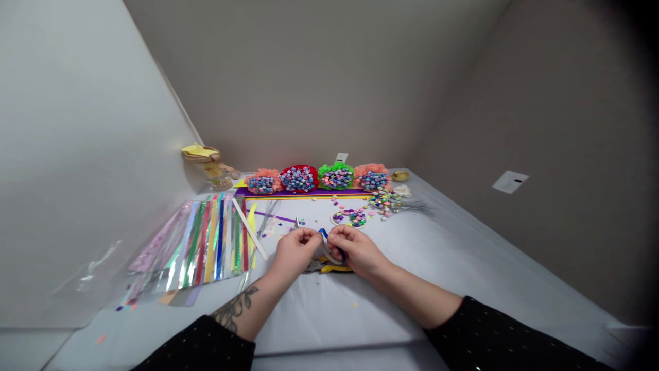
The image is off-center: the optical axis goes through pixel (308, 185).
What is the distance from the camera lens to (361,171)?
1.698ft

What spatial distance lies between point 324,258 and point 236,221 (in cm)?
24.3

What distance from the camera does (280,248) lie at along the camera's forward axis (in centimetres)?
27.8

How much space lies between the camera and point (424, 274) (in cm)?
31.2

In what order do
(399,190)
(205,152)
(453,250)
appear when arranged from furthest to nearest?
(399,190) > (205,152) > (453,250)

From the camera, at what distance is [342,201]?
0.492 metres

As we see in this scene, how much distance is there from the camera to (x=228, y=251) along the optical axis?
0.347 metres

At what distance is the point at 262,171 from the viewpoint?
500 mm

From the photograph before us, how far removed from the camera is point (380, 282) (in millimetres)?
252

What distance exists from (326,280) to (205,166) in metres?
0.493

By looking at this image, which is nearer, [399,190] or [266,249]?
[266,249]

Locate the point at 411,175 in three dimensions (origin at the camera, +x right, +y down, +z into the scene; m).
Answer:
(0.408, -0.051, 0.639)

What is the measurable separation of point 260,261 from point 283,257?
0.369 ft

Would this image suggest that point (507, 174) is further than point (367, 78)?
No

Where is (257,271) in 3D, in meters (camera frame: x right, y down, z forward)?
(-0.101, 0.226, 0.320)

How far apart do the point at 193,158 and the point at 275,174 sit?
0.755 ft

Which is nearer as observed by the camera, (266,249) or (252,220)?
(266,249)

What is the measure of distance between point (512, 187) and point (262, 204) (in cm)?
61.3

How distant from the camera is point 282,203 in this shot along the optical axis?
0.489 meters

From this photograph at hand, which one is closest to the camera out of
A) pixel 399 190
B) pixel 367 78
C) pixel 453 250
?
pixel 453 250

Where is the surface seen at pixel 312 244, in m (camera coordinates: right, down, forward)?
(0.007, 0.137, 0.283)

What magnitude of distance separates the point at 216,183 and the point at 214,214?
16.4 centimetres

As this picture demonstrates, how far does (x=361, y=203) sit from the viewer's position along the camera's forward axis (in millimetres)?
485
